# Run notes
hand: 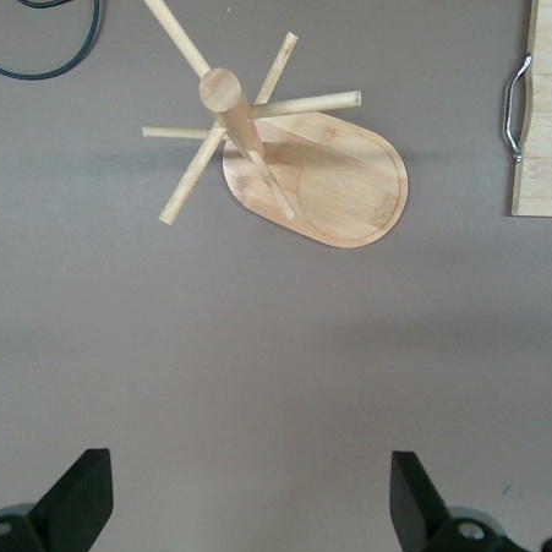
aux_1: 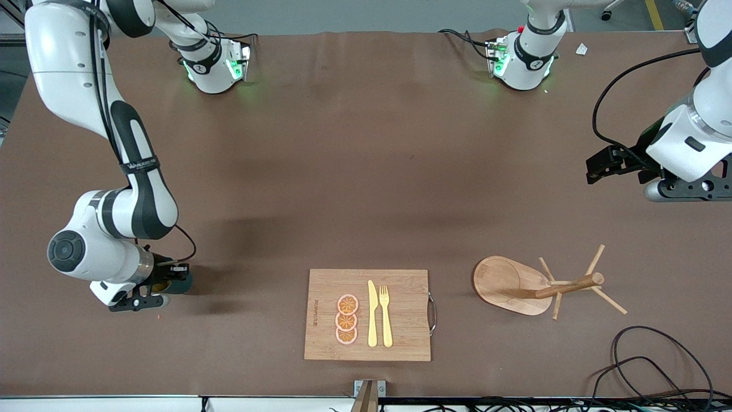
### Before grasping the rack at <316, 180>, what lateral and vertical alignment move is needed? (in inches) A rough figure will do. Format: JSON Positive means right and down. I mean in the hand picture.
{"right_in": 2, "down_in": -7}

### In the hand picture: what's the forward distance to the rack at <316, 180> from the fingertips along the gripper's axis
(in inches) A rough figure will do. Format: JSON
{"estimate_in": 16}

